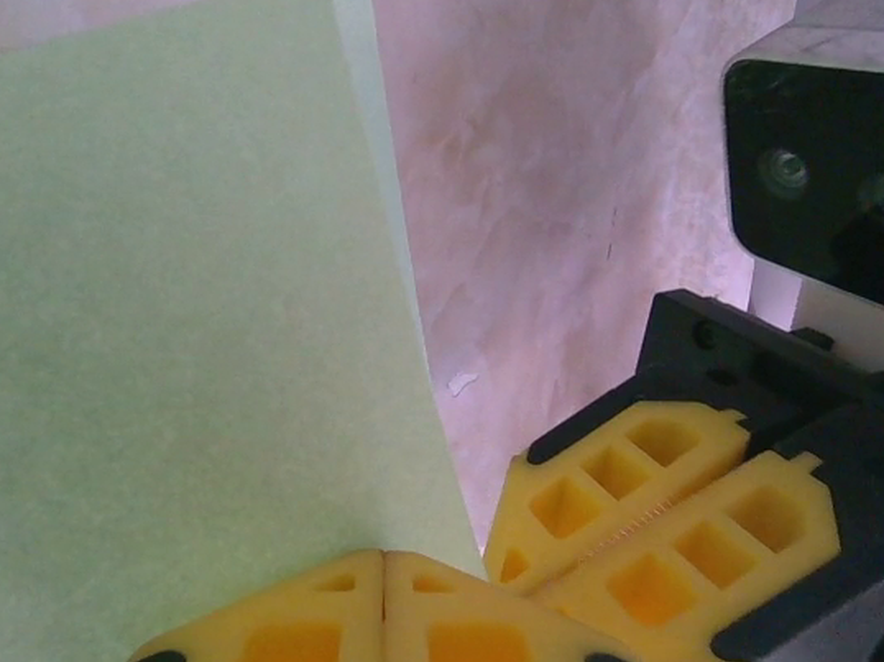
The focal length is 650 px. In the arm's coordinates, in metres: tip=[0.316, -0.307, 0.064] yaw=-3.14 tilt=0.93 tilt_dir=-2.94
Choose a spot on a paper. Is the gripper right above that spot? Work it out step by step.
Paper: at (147, 396)
Spot straight below the gripper: (183, 485)
Gap right in the image ≈ -0.020 m
Gap up in the image ≈ 0.029 m
Image right, in the arm's axes = (cos(yaw), sin(yaw)) = (cos(-3.14), sin(-3.14)) = (-1.000, -0.002)
Image up, in the arm's axes = (-sin(yaw), cos(yaw)) = (0.002, -1.000)
Move = gap right × image right + gap up × image up = -0.020 × (-1.000, -0.002) + 0.029 × (0.002, -1.000) = (0.020, -0.029) m
Goal = tip + move = (0.316, -0.307) + (0.020, -0.029) = (0.336, -0.336) m
Length of the move = √(0.020² + (-0.029)²) = 0.035 m
Lined up (within 0.02 m)? 0.035 ≥ 0.02, so no
